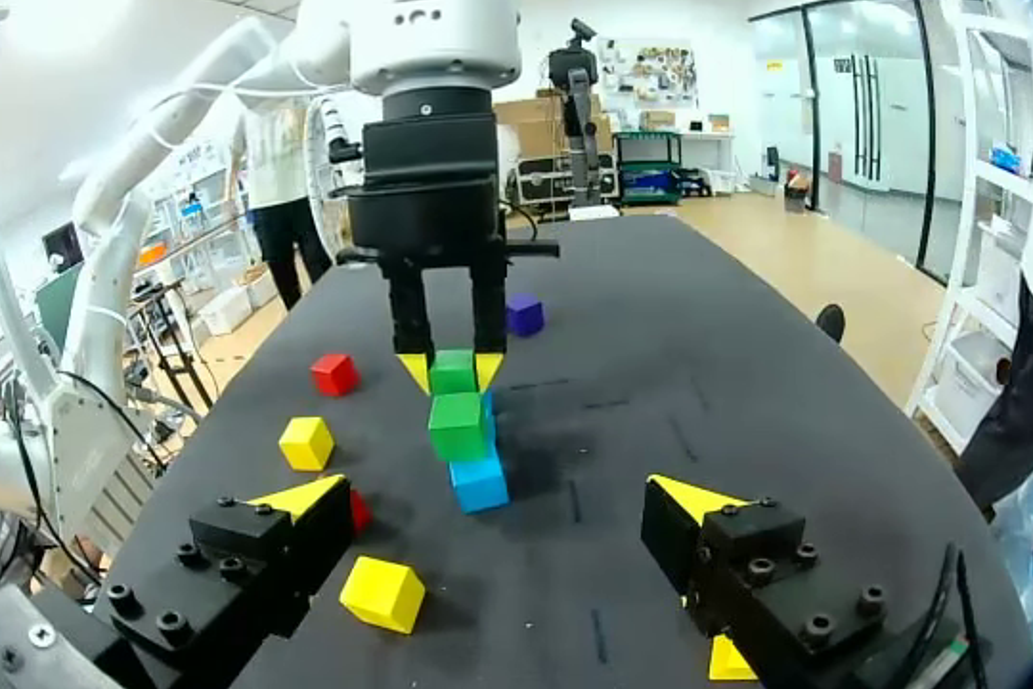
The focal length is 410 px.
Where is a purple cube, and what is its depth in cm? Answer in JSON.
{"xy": [527, 320], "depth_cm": 40.6}
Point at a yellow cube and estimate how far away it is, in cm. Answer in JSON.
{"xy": [381, 594], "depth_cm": 16.0}
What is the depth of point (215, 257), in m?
3.35
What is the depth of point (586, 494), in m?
0.24
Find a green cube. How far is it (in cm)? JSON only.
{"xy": [458, 416], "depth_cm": 22.8}
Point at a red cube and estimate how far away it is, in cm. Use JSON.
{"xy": [335, 374], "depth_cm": 35.1}
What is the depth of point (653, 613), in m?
0.16
